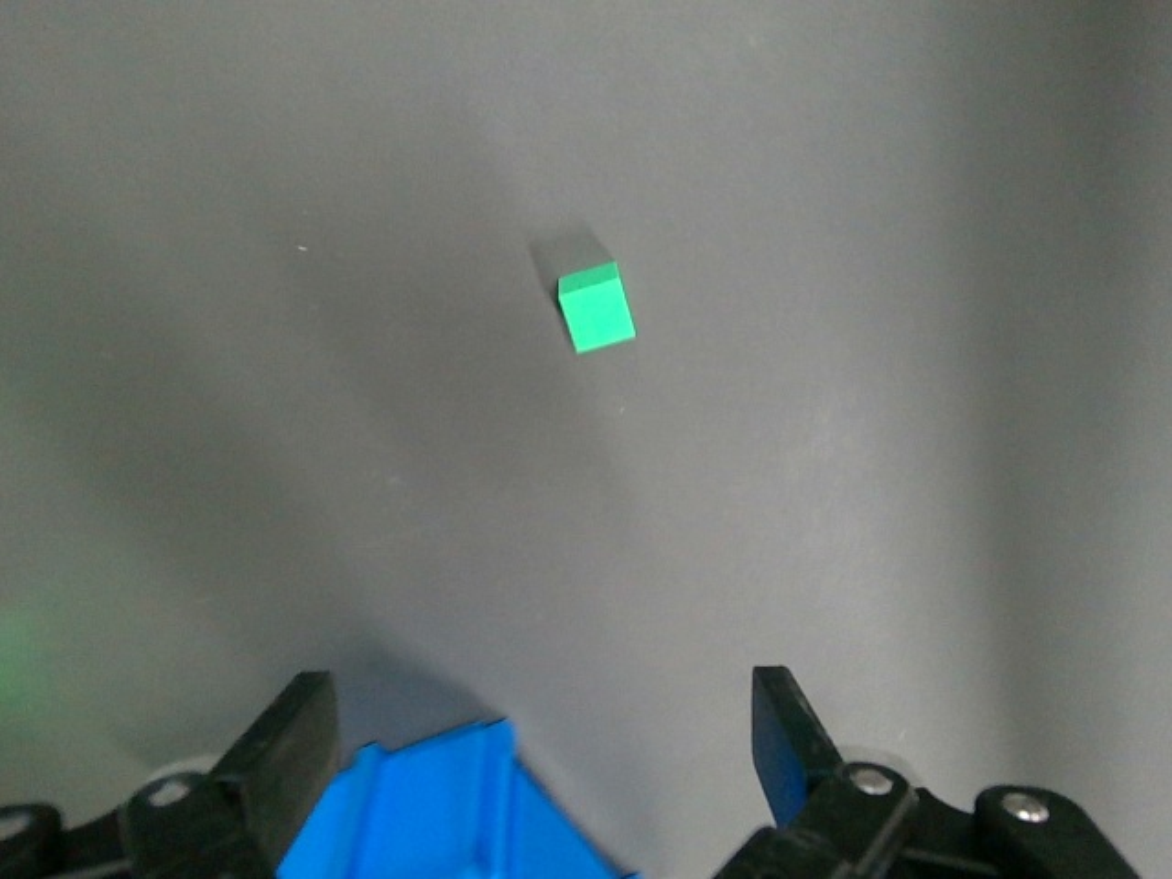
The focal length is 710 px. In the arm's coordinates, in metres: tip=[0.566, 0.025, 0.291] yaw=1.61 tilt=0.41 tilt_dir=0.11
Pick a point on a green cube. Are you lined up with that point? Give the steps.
Green cube: at (596, 308)
Going straight down, the gripper lands at: (555, 314)
Gap right in the picture ≈ 0.023 m
Gap up in the picture ≈ 0.014 m
Picture right, in the arm's axes = (cos(yaw), sin(yaw)) = (cos(1.61), sin(1.61)) = (-0.039, 0.999)
Picture up, in the arm's axes = (-sin(yaw), cos(yaw)) = (-0.999, -0.039)
Move = gap right × picture right + gap up × picture up = 0.023 × (-0.039, 0.999) + 0.014 × (-0.999, -0.039) = (-0.015, 0.022) m
Goal = tip + move = (0.566, 0.025) + (-0.015, 0.022) = (0.551, 0.047) m
Length of the move = √((-0.015)² + 0.022²) = 0.027 m
Lined up (within 0.02 m)? 0.027 ≥ 0.02, so no
